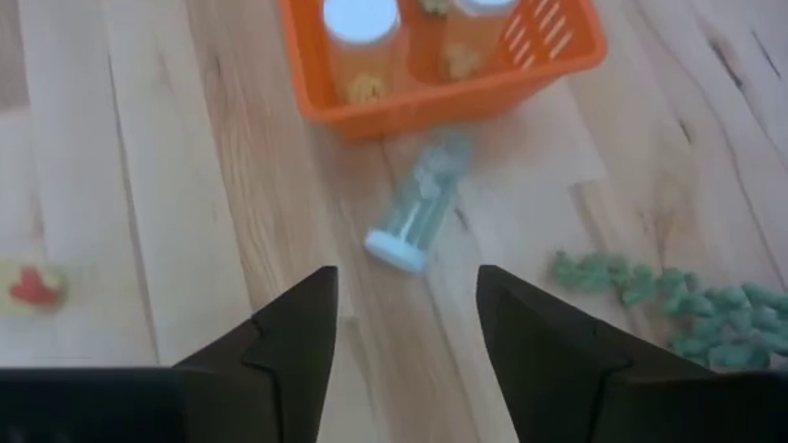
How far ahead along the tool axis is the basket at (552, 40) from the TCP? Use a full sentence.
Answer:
Along where the gripper points, the separation between its tips and the basket at (552, 40) is 0.092 meters.
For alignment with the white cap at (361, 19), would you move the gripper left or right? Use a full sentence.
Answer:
In the photo, the white cap at (361, 19) is found to the left of the gripper.
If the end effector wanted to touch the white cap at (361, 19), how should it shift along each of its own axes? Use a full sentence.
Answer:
Move the gripper 0.013 meters to the left, 0.065 meters up and 0.067 meters forward.
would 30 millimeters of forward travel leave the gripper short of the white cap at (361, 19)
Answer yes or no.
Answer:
Yes
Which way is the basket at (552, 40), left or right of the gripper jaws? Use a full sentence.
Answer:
To bring the tool in line with the basket at (552, 40), nudge it right.
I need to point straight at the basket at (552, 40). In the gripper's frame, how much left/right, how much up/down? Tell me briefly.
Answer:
Move 0.065 meters to the right and 0.059 meters up.
